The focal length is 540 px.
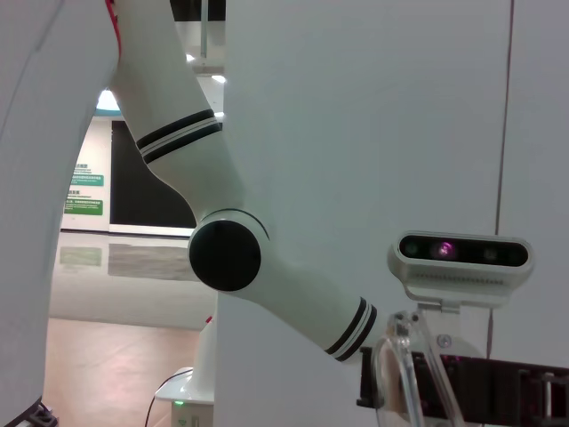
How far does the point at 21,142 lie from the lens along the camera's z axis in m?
0.266

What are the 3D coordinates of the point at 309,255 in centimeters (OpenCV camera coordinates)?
(2.7, 5.6, 74.4)

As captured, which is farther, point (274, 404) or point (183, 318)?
point (183, 318)

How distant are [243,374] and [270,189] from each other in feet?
0.869

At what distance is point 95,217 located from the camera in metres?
4.241

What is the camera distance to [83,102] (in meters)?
0.320

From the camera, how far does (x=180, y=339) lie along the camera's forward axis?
3011 mm

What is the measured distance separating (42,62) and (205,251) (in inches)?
6.80

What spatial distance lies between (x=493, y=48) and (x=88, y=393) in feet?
7.370

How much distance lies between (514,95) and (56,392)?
90.75 inches

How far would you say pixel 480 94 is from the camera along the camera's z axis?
0.695m

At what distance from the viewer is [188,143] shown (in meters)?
0.410

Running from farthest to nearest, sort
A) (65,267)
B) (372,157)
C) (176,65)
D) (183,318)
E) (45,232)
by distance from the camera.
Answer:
(65,267) → (183,318) → (372,157) → (176,65) → (45,232)

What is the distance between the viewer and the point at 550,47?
67.5cm

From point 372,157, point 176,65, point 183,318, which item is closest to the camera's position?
point 176,65

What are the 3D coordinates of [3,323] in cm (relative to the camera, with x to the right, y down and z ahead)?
(-13.9, 5.2, 26.3)

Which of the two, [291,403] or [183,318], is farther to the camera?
[183,318]

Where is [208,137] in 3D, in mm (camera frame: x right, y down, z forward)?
(-64, -61, 417)

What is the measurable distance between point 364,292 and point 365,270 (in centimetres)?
2.9

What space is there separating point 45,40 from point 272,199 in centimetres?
49.0

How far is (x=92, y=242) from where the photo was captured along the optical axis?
439.0 centimetres

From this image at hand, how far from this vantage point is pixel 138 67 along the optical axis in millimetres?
387

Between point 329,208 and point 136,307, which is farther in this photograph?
point 136,307
